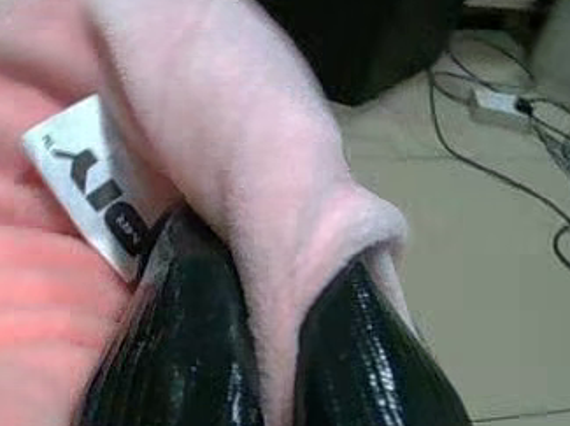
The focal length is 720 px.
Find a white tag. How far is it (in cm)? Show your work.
Position in the image: (109, 195)
Edge pixels: (69, 214), (141, 160)
Span in the image = √((141 − 69)² + (214 − 160)²) = 90 px
Real span ≈ 1.4 cm
Depth = focal length × real span ÷ span in the image = 720 × 1.4 ÷ 90 = 11.2 cm
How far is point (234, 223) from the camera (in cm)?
7.6
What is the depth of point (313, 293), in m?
0.07
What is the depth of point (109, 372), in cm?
6.5
